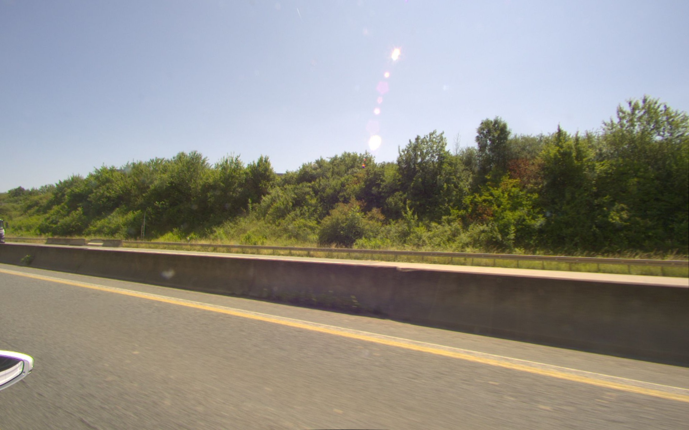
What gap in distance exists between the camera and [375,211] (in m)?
32.9

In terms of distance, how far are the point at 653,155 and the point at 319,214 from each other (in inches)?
1103

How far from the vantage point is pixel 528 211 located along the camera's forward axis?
26.0 m

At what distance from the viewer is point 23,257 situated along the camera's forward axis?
13.8m

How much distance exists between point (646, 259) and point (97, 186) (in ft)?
269

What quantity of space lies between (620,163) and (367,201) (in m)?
20.2

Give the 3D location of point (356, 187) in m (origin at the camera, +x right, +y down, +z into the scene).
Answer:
(1.19, -3.39, 36.82)

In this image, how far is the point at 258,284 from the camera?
7601mm

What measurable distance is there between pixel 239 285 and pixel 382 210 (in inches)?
1088

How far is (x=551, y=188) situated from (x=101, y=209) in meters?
71.2

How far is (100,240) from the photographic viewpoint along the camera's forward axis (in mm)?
46862

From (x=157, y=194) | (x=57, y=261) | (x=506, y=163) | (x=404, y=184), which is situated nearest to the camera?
(x=57, y=261)

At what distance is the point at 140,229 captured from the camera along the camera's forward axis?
52728mm

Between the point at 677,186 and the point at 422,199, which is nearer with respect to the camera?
the point at 677,186

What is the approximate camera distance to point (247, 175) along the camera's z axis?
49.3 m

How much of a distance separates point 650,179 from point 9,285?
1273 inches

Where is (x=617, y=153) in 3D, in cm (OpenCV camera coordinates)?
(2294, -552, 2967)

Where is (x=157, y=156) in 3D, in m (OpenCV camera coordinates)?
(-35.34, -11.73, 66.36)

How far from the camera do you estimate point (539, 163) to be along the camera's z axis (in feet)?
90.6

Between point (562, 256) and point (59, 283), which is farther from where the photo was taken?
point (562, 256)

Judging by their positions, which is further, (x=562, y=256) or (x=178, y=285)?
(x=562, y=256)

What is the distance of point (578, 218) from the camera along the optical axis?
24.0 metres

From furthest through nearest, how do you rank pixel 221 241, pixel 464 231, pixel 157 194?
pixel 157 194, pixel 221 241, pixel 464 231
